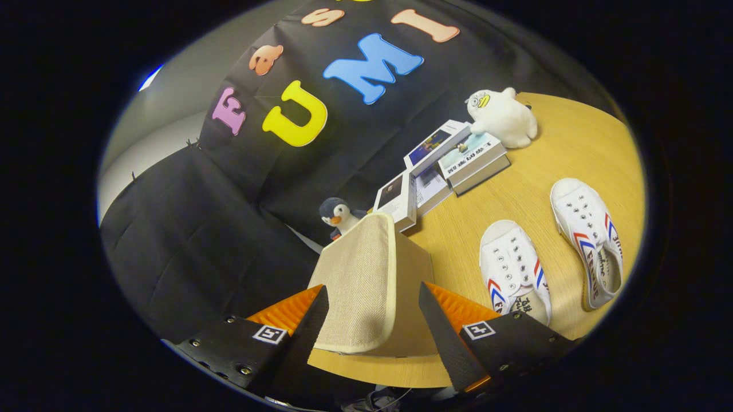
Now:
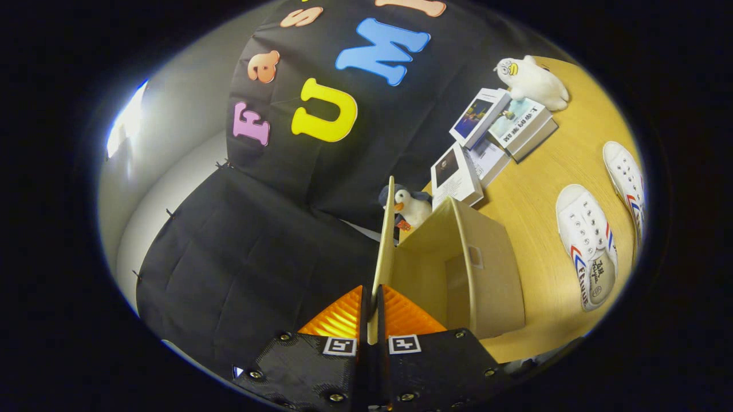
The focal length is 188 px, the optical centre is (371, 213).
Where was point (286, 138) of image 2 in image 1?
[255, 132]
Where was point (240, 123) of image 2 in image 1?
[221, 107]
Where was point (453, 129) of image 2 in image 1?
[408, 156]
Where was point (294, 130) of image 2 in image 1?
[264, 127]
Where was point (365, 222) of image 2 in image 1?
[306, 231]
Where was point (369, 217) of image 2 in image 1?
[311, 227]
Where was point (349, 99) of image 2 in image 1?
[322, 109]
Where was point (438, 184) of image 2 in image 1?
[379, 206]
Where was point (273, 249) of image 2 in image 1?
[213, 239]
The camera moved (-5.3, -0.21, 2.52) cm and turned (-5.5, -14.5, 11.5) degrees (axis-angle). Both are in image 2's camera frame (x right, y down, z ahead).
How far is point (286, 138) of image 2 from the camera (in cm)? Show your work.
Match in image 1: (255, 132)
Lens distortion: too large to triangulate
Depth by eye ≈ 85.2 cm
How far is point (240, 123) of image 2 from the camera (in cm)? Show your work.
Match in image 1: (221, 107)
Lens distortion: too large to triangulate
Depth by eye ≈ 80.3 cm
